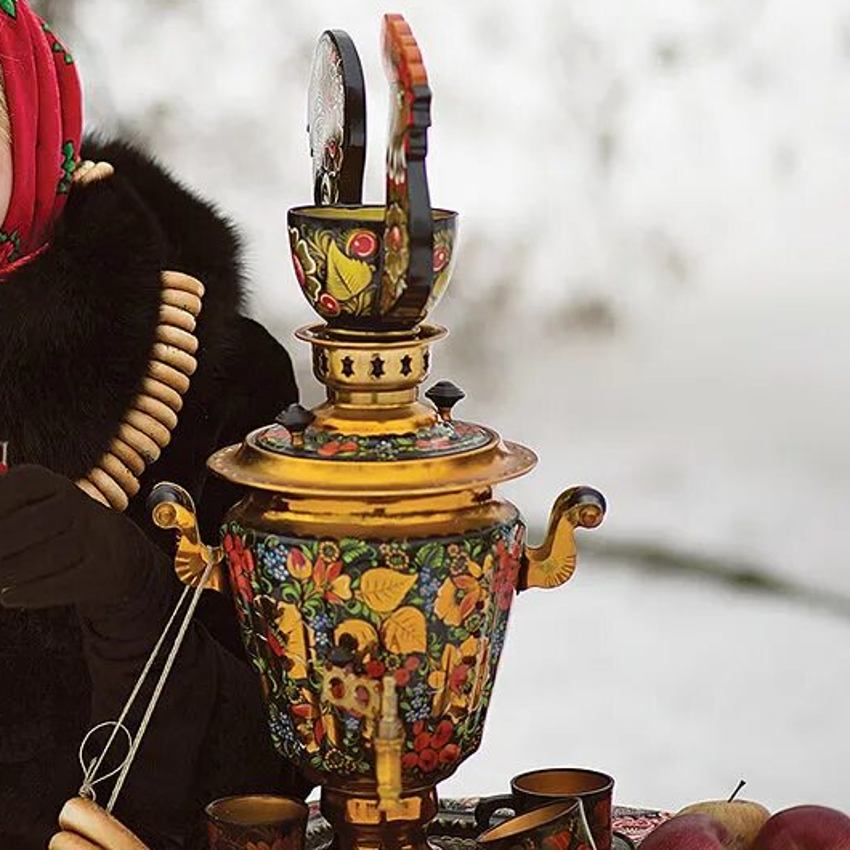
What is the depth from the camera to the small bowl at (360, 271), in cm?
426.1
